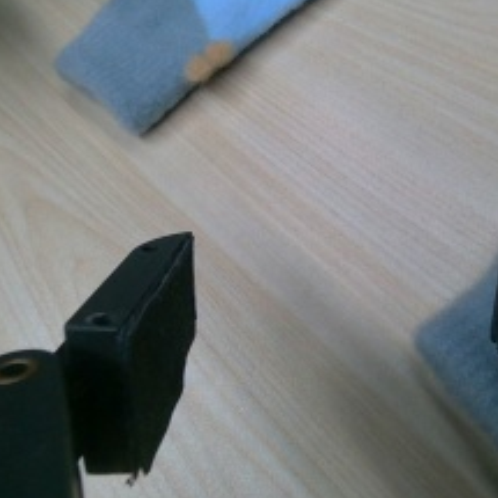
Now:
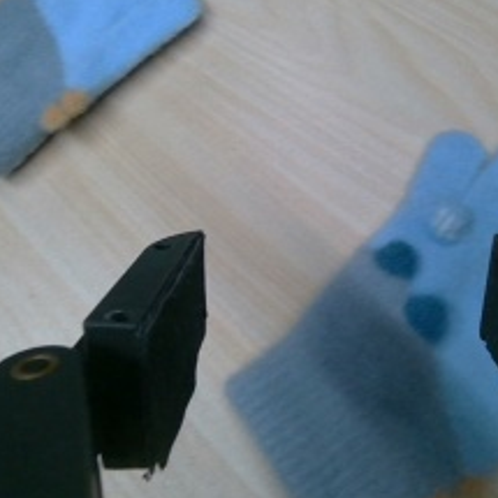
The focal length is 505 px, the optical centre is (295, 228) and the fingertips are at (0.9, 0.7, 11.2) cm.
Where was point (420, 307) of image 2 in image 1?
out of view
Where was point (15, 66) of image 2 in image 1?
[155, 25]
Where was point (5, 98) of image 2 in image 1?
[147, 53]
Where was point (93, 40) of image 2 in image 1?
out of view
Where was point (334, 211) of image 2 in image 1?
out of view
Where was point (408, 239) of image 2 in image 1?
out of view
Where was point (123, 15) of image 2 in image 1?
out of view
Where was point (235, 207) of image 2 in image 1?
[397, 152]
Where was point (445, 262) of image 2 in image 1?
out of view
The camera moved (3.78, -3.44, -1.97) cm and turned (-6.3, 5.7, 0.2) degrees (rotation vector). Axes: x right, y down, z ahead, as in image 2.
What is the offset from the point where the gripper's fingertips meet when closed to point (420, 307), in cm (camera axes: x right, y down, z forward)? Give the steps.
Match in image 1: out of view, so can't triangulate
Depth ~ 15.0 cm
Right of the camera = (x - centre x) * depth / focal length = (420 - 295) * 15.0 / 505 = 3.7 cm
Down from the camera = (y - centre y) * depth / focal length = (307 - 228) * 15.0 / 505 = 2.3 cm
From the fingertips = (right, down, depth) - fingertips = (3.7, 2.3, 15.0) - (0.9, 0.7, 11.2) = (2.8, 1.6, 3.8) cm
Between the fingers? no
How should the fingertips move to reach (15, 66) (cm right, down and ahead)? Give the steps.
Match in image 1: (155, 25)
Lens distortion: small
With the camera's turn undone = (155, 25) rotated by (6.3, -5.7, -0.2) degrees = (89, -51)
Parallax in y = -51 - 66 = -117 px
Pixels from centre = -51 - 228 = -279 px
Depth = (focal length * move down - pixels from centre * move ahead) / parallax = (505 * (-3.44) - (-279) * (-1.97)) / (-117) = (-1737.2 - 549.63) / (-117) = -2286.83 / (-117) = 19.5 cm
Right of the camera ~ -10.9 cm
Down from the camera ~ -6.4 cm
From the fingertips = (right, down, depth) - fingertips = (-10.9, -6.4, 19.5) - (0.9, 0.7, 11.2) = (-11.8, -7.1, 8.3) cm
Between the fingers? no
